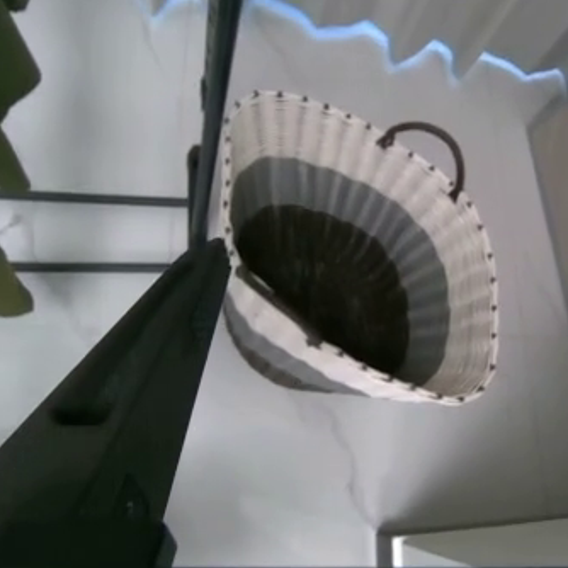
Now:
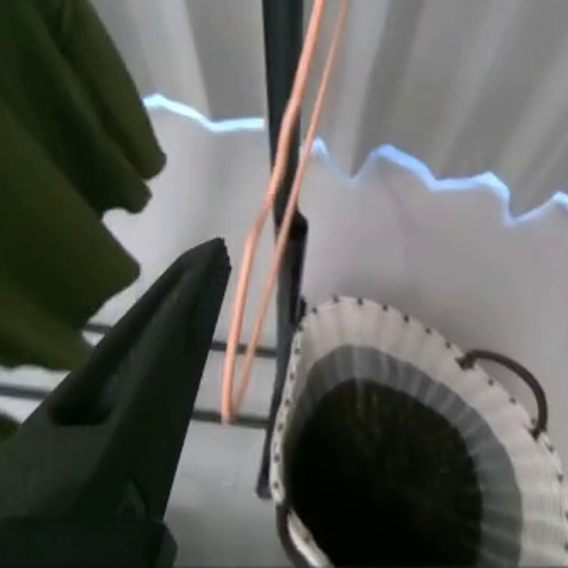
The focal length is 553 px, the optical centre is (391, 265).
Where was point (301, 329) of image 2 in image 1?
[228, 121]
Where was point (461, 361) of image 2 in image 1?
[381, 141]
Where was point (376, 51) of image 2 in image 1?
out of view
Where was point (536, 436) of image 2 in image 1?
[455, 197]
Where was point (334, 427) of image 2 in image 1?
[257, 261]
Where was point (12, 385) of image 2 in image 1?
out of view
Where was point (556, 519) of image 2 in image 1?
[479, 266]
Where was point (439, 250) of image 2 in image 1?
[329, 99]
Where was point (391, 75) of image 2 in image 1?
out of view
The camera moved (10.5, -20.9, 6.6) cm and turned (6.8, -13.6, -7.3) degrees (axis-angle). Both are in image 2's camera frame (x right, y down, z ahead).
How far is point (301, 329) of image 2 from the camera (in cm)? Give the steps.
In image 1: (228, 121)
Lens distortion: small
Corrected for the turn = (228, 121) rotated by (-6.8, 13.6, 7.3) degrees = (380, 183)
Disparity in y = 183 − 329 = -146 px
Pixels from centre = 183 − 265 = -82 px
Depth = (focal length × move down − pixels from centre × move ahead) / disparity = (553 × (-20.9) − (-82) × 6.6) / (-146) = (-11557.7 − (-541.2)) / (-146) = -11016.5 / (-146) = 75.5 cm
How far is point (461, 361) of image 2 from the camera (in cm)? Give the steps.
In image 1: (381, 141)
Lens distortion: small
Corrected for the turn = (381, 141) rotated by (-6.8, 13.6, 7.3) degrees = (525, 214)
Disparity in y = 214 − 361 = -147 px
Pixels from centre = 214 − 265 = -51 px
Depth = (focal length × move down − pixels from centre × move ahead) / disparity = (553 × (-20.9) − (-51) × 6.6) / (-147) = (-11557.7 − (-336.6)) / (-147) = -11221.1 / (-147) = 76.3 cm
